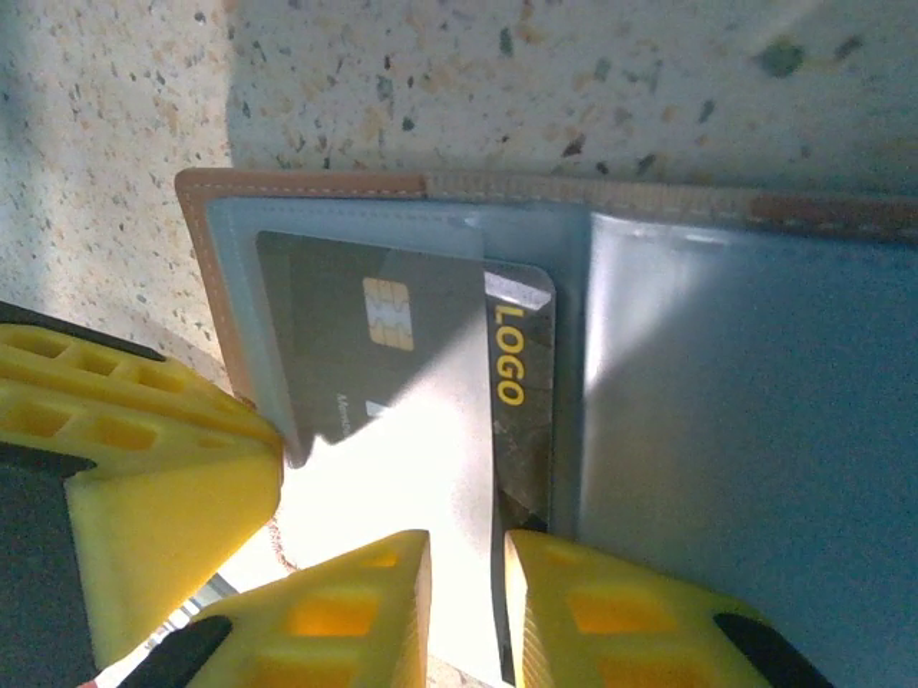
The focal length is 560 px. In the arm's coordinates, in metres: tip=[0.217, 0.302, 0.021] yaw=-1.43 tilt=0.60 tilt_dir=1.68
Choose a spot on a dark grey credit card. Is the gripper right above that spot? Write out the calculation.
Dark grey credit card: pixel (413, 369)
Going straight down, the gripper lands at: (484, 541)
Gap right in the image ≈ -0.013 m
Gap up in the image ≈ 0.030 m
Image right, in the arm's axes = (cos(yaw), sin(yaw)) = (cos(-1.43), sin(-1.43)) = (0.140, -0.990)
Image up, in the arm's axes = (-sin(yaw), cos(yaw)) = (0.990, 0.140)
Move = gap right × image right + gap up × image up = -0.013 × (0.140, -0.990) + 0.030 × (0.990, 0.140) = (0.028, 0.017) m
Goal = tip + move = (0.217, 0.302) + (0.028, 0.017) = (0.245, 0.319) m
Length of the move = √(0.028² + 0.017²) = 0.033 m
Lined up (within 0.02 m)? 0.033 ≥ 0.02, so no
